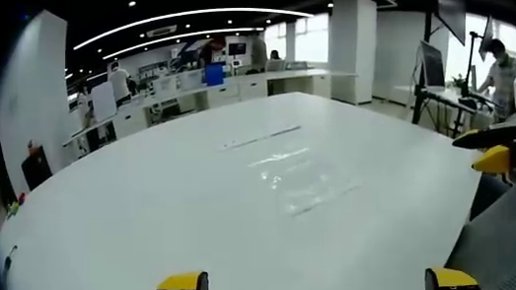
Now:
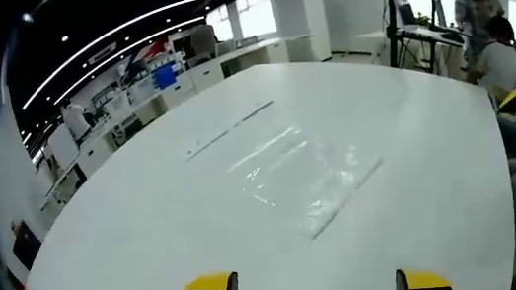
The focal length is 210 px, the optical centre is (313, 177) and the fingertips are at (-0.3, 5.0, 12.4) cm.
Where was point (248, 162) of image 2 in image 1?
[266, 164]
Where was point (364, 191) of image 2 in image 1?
[341, 202]
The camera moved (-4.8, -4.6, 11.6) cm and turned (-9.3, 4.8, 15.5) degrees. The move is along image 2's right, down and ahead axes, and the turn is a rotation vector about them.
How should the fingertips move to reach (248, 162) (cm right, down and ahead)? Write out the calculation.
Match in image 1: (266, 164)
Lens distortion: small
With the camera's turn undone = (266, 164) rotated by (9.3, -4.8, -15.5) degrees = (240, 145)
Parallax in y = 145 - 162 = -17 px
Pixels from centre = 145 - 177 = -32 px
Depth = (focal length × move down - pixels from centre × move ahead) / parallax = (210 × (-4.6) - (-32) × 11.6) / (-17) = (-966 - (-371.2)) / (-17) = -594.8 / (-17) = 35.0 cm
Right of the camera ≈ -11.3 cm
Down from the camera ≈ -2.7 cm
From the fingertips = (right, down, depth) - fingertips = (-11.3, -2.7, 35.0) - (-0.3, 5.0, 12.4) = (-11.0, -7.7, 22.6) cm
Would closing now pinch that exact spot? no
